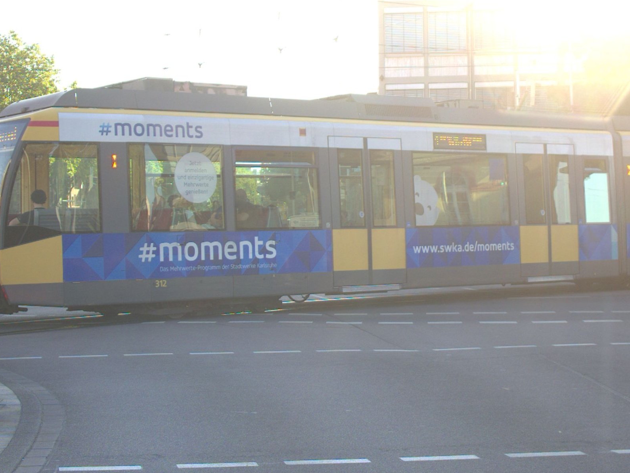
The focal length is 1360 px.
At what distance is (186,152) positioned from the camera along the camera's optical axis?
22.1 meters

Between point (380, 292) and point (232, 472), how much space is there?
546 inches

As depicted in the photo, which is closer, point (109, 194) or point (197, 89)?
point (109, 194)

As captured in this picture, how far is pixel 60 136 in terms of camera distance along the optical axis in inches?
723

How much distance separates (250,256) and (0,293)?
3.87m

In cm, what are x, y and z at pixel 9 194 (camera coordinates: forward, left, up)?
(1811, 409, 56)

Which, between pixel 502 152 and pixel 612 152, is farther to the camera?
pixel 612 152

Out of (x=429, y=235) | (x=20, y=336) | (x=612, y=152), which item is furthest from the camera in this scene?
(x=612, y=152)

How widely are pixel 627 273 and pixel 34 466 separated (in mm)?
18871

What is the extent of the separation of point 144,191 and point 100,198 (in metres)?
3.36

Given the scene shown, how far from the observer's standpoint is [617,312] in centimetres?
2024

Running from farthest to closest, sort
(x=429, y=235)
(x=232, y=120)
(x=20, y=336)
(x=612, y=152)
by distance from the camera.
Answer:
(x=612, y=152) > (x=429, y=235) > (x=232, y=120) > (x=20, y=336)

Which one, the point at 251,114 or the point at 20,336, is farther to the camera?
the point at 251,114

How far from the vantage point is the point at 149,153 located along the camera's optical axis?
21.7 m

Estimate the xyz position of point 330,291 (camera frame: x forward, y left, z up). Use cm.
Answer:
(2099, -24, -83)

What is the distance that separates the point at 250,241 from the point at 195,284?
1151mm

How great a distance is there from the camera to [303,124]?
819 inches

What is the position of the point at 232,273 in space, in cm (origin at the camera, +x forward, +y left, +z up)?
(1983, 120, -55)

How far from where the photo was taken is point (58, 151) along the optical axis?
67.6ft

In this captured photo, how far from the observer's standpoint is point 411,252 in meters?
22.1

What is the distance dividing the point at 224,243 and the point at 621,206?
9.06 metres

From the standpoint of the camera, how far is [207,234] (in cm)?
1959

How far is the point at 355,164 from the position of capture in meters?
21.3
